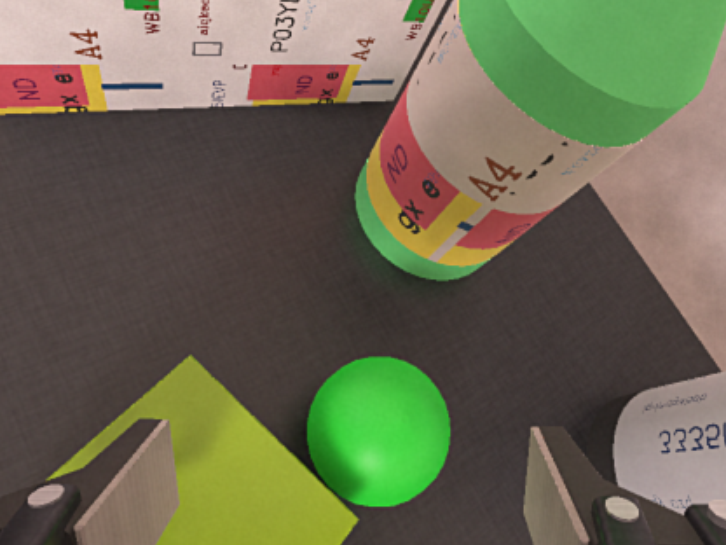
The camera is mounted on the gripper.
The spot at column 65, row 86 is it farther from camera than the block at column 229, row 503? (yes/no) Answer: Yes.
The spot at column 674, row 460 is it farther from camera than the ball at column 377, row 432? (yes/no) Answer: Yes.
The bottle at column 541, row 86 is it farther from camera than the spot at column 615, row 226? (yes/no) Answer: No.
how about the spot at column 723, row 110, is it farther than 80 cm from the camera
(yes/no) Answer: No.
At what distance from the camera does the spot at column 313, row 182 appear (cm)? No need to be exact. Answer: About 21 cm from the camera.
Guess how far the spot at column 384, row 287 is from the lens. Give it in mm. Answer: I'd estimate 197 mm.
